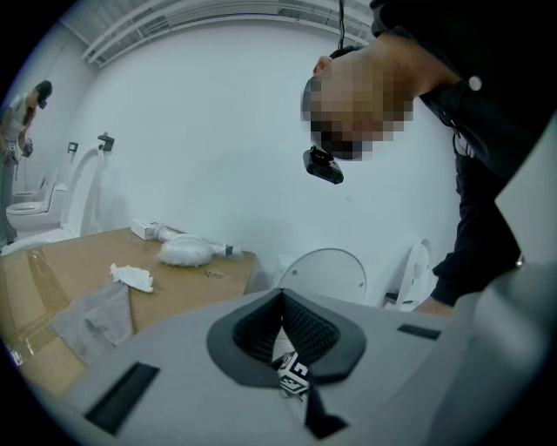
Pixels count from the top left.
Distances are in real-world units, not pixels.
Distance of the spot at pixel x=276, y=206 relative to the spot at pixel x=396, y=195? ~0.729 m
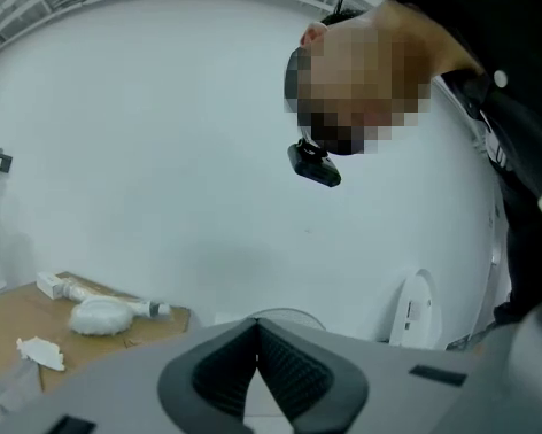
Distance of the spot at pixel x=113, y=221 relative to the spot at pixel x=299, y=207? ~0.698 m
